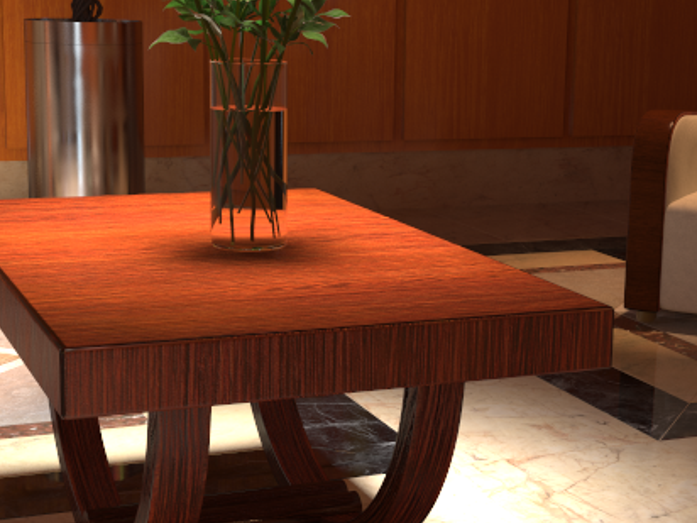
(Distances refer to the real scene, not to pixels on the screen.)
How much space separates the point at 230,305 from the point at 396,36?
4.34 metres

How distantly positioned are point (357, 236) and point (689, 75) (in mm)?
4526

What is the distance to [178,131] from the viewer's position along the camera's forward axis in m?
5.88

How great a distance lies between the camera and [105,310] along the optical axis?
1906mm

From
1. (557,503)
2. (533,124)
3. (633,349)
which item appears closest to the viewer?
(557,503)

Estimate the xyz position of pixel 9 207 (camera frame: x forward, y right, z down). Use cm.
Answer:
(272, -60, -10)

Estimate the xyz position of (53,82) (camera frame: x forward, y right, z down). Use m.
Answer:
(4.98, -0.96, -0.59)

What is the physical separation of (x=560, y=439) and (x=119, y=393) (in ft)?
5.28

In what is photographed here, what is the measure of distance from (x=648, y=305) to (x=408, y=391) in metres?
2.26

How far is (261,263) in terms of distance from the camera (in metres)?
2.23

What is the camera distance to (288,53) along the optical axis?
5.99 meters

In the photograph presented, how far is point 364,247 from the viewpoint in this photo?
7.77ft

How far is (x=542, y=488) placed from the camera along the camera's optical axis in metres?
2.86

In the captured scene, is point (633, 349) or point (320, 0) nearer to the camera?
point (320, 0)

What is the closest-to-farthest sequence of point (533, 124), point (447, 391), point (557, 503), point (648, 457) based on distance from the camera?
point (447, 391)
point (557, 503)
point (648, 457)
point (533, 124)

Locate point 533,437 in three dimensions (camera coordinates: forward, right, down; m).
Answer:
(3.17, 0.40, 0.38)

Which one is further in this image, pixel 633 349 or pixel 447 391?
pixel 633 349

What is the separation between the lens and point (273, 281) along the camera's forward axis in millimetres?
2097

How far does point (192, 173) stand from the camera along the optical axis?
5975mm

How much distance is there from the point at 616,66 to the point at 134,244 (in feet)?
14.8

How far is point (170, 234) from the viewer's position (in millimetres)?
2465

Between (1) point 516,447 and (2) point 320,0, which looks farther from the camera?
(1) point 516,447

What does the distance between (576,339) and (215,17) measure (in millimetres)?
727
